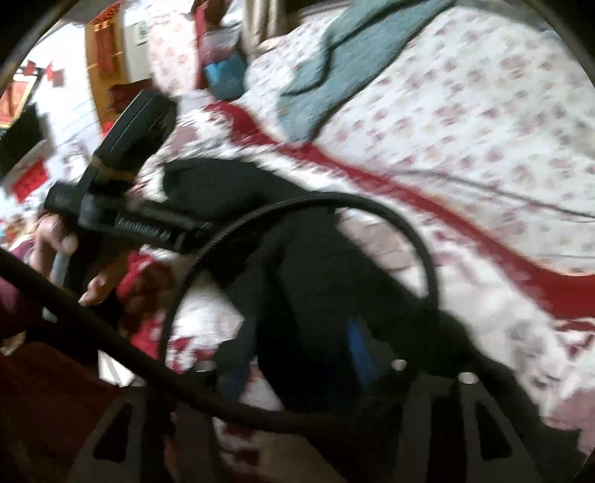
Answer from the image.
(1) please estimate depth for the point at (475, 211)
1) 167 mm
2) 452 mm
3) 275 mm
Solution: 3
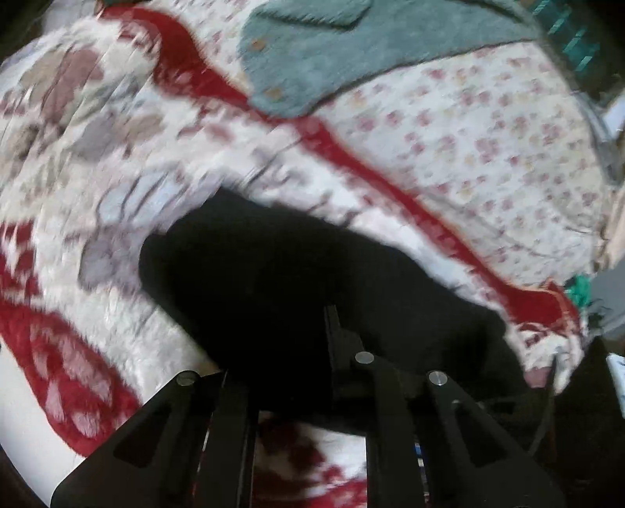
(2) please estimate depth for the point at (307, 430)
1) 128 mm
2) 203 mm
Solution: 1
